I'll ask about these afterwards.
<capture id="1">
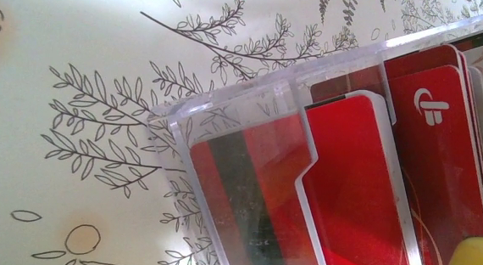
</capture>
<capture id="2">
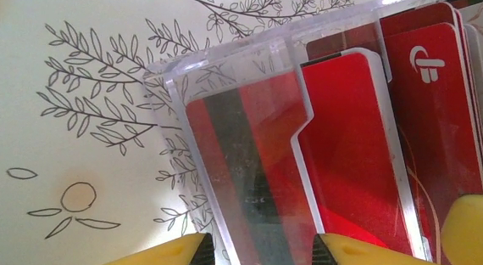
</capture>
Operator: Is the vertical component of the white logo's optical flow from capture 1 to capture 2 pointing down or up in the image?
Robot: Up
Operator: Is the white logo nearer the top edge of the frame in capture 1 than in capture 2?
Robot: No
